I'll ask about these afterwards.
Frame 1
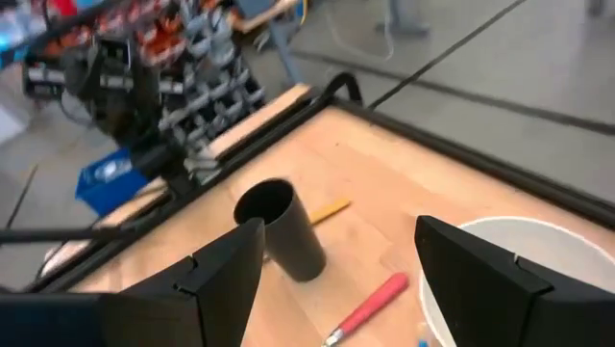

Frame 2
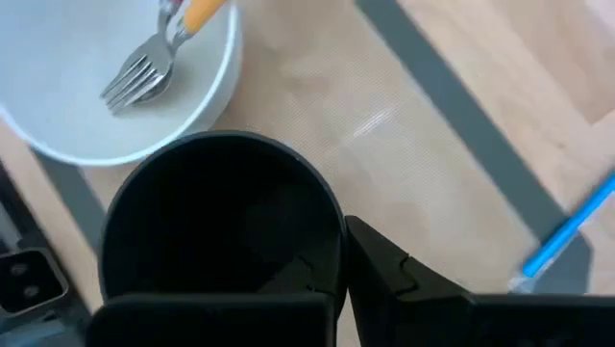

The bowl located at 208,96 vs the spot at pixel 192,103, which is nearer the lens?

That would be the bowl located at 208,96.

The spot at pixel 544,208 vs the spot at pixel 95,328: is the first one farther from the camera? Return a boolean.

True

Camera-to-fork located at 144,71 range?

Somewhere near 223 millimetres.

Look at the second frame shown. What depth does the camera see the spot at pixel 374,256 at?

Maybe 73 millimetres.

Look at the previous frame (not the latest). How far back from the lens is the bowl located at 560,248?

I'd estimate 274 millimetres.

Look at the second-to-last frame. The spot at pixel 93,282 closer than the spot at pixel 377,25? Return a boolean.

True

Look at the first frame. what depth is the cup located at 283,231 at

It's about 336 millimetres away.

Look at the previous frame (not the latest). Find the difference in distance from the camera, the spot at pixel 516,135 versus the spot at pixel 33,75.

by 1174 millimetres

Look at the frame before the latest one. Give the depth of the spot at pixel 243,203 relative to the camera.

It's 370 millimetres away.

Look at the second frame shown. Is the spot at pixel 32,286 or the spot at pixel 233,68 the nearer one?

The spot at pixel 233,68 is closer.

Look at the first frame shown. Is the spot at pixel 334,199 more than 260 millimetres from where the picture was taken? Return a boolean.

True

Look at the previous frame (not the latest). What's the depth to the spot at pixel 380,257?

Looks like 396 millimetres.

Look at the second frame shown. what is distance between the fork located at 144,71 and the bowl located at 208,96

About 98 millimetres, straight-line.

